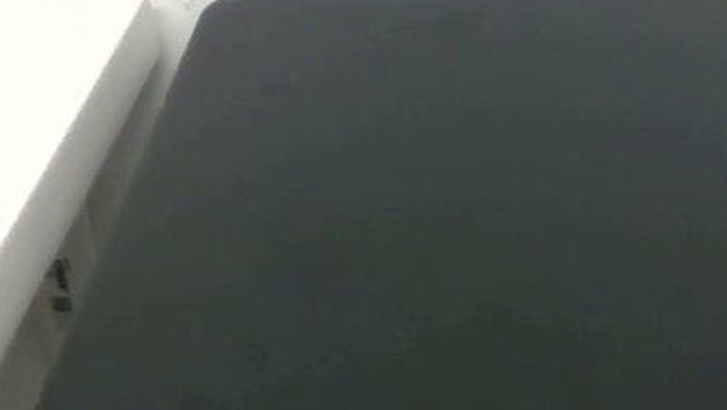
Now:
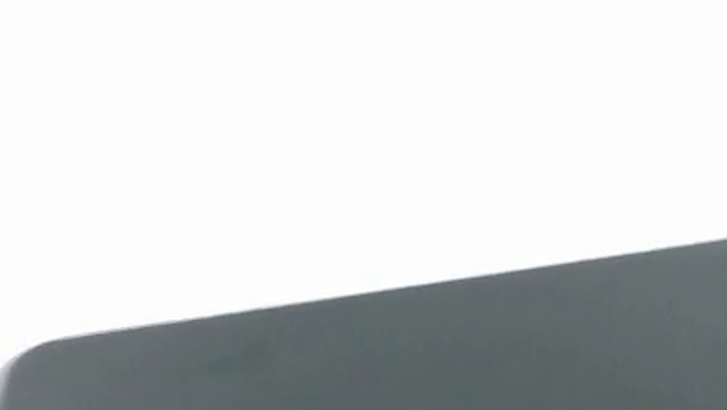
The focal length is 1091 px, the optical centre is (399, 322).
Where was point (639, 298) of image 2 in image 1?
out of view
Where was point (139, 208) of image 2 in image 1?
out of view
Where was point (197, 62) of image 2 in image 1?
out of view
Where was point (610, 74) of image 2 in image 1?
out of view
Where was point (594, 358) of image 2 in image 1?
out of view
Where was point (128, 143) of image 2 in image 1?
out of view
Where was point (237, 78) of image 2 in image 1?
out of view
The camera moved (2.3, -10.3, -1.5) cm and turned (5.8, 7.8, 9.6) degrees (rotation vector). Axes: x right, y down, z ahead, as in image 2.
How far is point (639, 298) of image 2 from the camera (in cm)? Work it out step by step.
Same point in image 1: out of view, so can't triangulate
Depth by eye ≈ 53.6 cm
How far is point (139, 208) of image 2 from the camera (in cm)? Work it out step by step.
Same point in image 1: out of view, so can't triangulate
Depth by eye ≈ 54.7 cm
